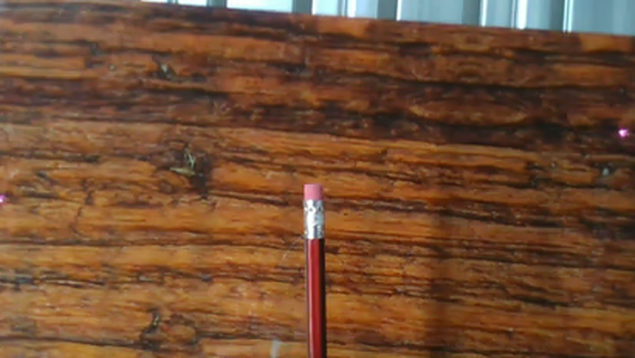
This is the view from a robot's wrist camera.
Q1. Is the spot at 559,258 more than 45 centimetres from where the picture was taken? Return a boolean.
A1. false

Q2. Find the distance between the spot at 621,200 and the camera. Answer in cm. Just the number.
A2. 32.0

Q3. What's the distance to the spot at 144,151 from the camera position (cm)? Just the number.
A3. 32.4

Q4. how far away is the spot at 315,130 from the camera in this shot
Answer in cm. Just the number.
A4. 32.3

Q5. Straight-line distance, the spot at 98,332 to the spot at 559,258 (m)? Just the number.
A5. 0.214

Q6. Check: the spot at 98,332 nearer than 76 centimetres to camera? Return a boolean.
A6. true

